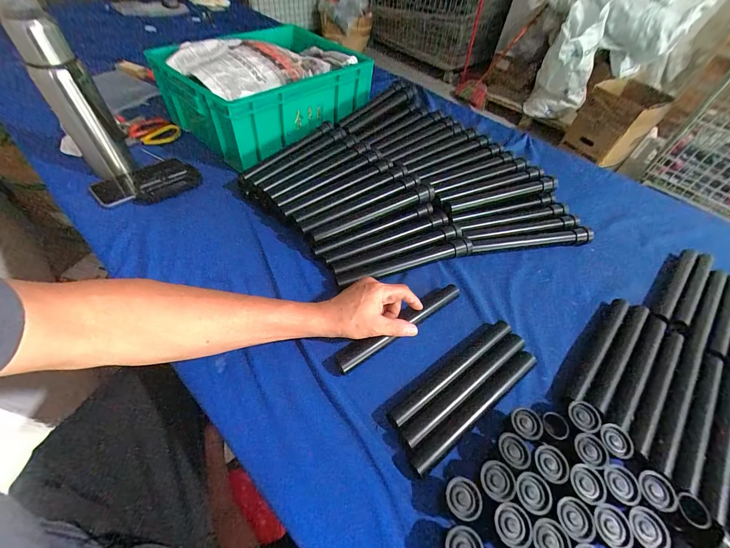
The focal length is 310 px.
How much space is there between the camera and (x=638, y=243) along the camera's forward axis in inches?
24.39

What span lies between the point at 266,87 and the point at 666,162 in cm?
216.2

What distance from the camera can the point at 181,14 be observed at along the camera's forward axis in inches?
42.17

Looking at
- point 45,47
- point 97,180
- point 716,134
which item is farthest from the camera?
point 716,134

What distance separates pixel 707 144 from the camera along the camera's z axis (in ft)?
5.103

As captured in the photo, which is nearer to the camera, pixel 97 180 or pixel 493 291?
pixel 493 291

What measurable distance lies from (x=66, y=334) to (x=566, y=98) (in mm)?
2775

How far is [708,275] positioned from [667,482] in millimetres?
410

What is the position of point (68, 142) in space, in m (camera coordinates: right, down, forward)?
(-0.556, -0.247, 0.582)

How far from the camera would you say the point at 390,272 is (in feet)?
1.649

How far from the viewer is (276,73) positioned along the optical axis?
60.6 cm

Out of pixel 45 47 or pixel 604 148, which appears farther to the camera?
pixel 604 148

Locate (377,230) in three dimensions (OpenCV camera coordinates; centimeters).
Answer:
(2.2, -7.7, 54.8)

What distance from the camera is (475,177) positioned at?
64.0 cm

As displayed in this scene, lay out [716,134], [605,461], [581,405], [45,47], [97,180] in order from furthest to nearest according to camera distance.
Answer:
[716,134]
[97,180]
[45,47]
[581,405]
[605,461]

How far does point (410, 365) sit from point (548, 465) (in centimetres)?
18.1

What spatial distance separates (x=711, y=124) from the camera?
1.531 m

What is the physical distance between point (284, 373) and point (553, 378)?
0.359m

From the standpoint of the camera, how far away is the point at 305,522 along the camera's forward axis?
32.0 centimetres

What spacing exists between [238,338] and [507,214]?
52.6 cm

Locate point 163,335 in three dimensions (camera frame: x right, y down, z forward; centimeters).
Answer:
(-20.0, 6.1, 30.7)

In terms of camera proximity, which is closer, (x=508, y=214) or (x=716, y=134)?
(x=508, y=214)

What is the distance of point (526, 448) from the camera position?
0.341 metres
